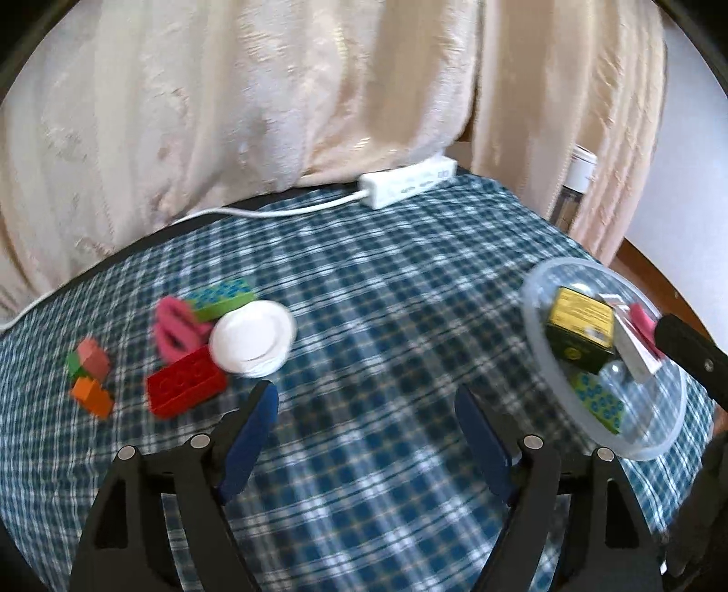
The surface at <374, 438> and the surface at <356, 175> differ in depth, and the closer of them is the surface at <374, 438>.
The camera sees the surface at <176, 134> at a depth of 10.0 inches.
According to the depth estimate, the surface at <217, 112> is 9.1 inches from the camera.
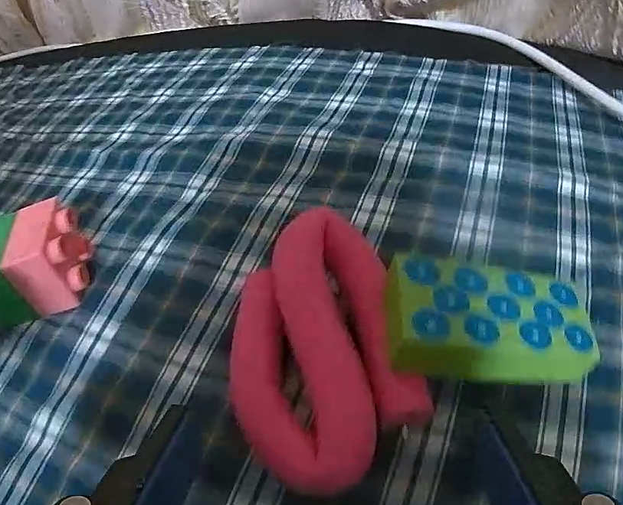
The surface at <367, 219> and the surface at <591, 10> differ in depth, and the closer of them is the surface at <367, 219>.
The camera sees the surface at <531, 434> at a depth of 4.5 inches.
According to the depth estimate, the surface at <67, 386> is 5.6 inches from the camera.
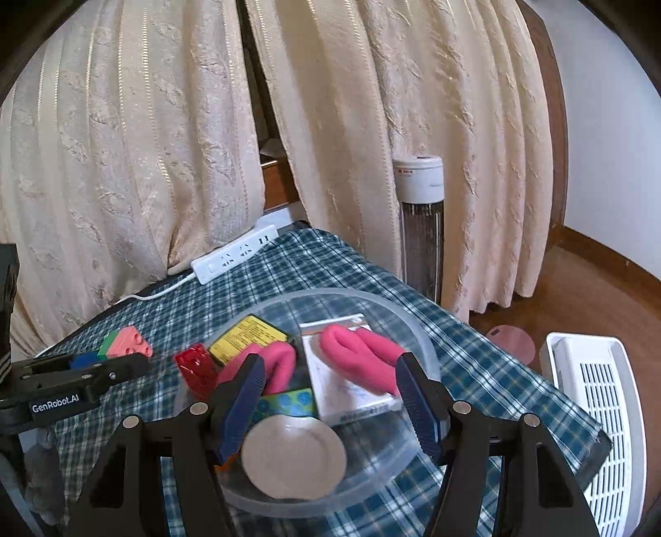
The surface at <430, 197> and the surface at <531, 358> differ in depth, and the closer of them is the surface at <430, 197>.
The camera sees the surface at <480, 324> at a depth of 43.6 inches.
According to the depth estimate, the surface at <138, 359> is 5.7 inches from the camera.
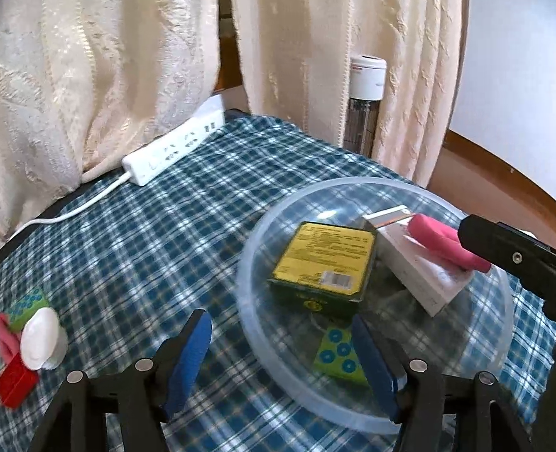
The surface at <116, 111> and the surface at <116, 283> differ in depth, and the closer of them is the surface at <116, 283>.
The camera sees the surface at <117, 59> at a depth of 11.1 inches.
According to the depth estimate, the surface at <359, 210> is 10.3 inches from the camera.
